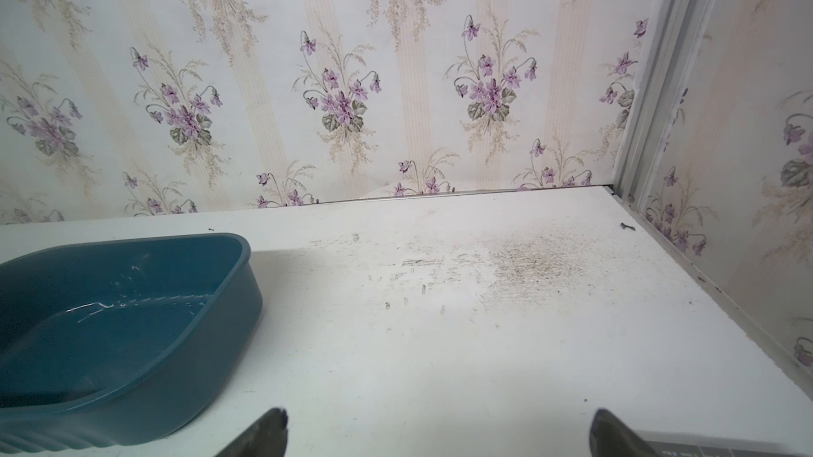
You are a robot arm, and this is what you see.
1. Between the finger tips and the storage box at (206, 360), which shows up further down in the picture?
the finger tips
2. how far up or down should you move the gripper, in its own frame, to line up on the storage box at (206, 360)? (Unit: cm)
down by 6.8 cm
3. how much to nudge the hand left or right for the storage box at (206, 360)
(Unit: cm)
left by 15.9 cm
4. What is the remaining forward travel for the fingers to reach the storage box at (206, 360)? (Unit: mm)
around 94 mm
